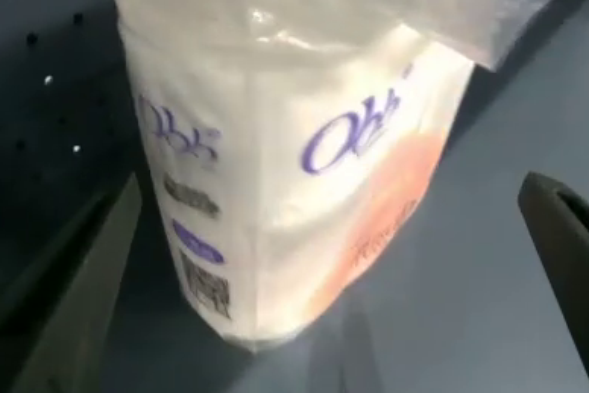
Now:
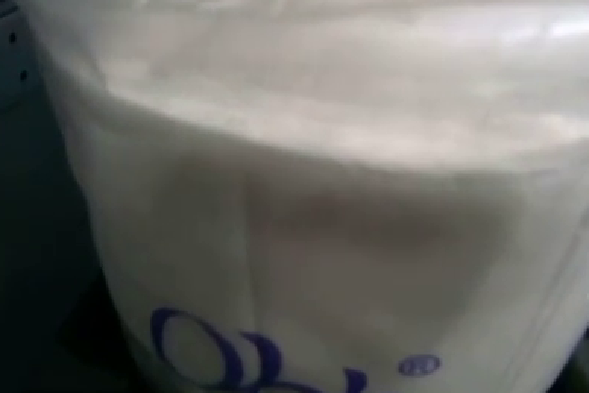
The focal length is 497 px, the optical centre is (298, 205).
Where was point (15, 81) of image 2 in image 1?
hidden
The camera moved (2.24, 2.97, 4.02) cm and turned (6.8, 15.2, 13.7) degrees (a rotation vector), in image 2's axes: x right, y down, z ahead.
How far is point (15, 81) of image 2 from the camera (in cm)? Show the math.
Same point in image 1: hidden, so can't triangulate
Depth by eye ≈ 30.4 cm
